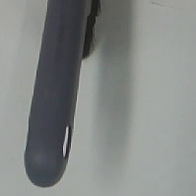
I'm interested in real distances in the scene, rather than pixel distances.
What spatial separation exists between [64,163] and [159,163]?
0.150 metres

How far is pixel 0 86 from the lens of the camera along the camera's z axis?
1.513ft

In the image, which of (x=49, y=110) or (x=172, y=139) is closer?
(x=49, y=110)

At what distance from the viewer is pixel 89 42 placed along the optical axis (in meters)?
0.464

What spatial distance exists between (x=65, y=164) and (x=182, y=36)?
0.211 metres

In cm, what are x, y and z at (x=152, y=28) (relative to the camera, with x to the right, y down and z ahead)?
(5.1, -6.5, 47.2)

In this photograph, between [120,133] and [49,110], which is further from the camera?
[120,133]

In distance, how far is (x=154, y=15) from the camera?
476 millimetres

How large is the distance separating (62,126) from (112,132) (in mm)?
143

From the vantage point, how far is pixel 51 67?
31.8cm

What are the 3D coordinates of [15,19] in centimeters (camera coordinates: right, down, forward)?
(-7.9, -7.5, 47.8)

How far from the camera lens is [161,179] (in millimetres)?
435

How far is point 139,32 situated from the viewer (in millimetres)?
472

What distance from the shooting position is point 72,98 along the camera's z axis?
318mm

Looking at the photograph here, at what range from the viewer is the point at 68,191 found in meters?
0.435

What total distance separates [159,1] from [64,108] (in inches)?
8.25

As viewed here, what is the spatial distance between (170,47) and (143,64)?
0.030m

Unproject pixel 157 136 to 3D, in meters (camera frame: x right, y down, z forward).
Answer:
(0.054, 0.035, 0.445)

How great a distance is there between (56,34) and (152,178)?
0.174m

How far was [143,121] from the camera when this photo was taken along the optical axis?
44.9cm
